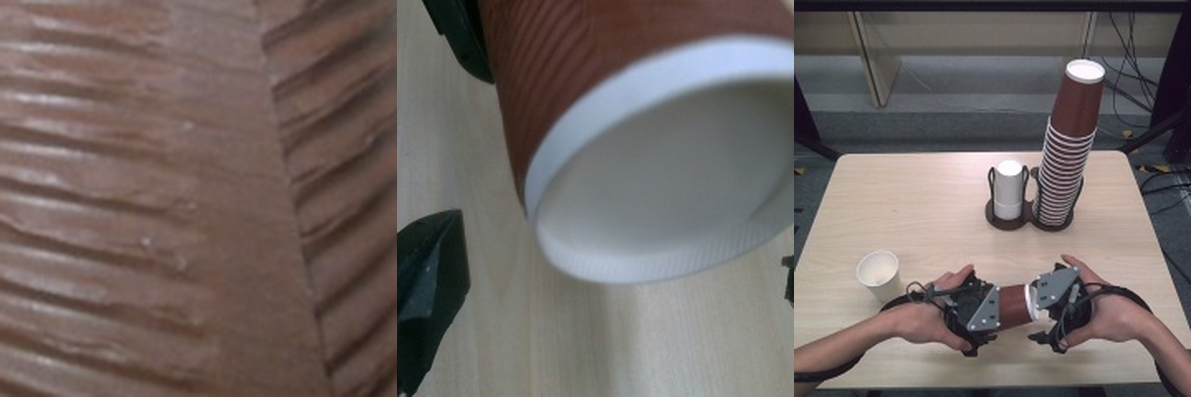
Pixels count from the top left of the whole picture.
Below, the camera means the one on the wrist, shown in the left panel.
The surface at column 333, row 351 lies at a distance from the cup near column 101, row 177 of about 2.5 centimeters.
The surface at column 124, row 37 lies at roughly 5.3 centimeters from the camera.
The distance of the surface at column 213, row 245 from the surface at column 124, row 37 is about 1.9 centimeters.
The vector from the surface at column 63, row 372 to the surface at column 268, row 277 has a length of 1.9 centimeters.
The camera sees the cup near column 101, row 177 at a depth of 5.3 centimeters.
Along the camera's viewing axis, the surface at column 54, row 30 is 5.3 centimeters out.
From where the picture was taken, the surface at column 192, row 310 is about 5.4 centimeters away.
